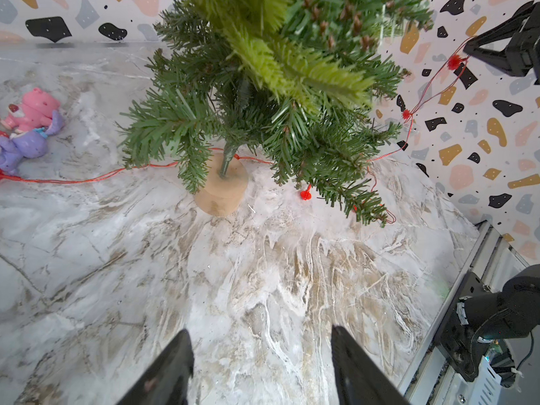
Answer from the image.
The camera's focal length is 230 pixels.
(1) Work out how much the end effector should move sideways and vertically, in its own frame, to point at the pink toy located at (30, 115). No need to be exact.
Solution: left by 30cm, up by 6cm
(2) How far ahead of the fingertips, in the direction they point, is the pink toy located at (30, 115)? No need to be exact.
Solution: 25cm
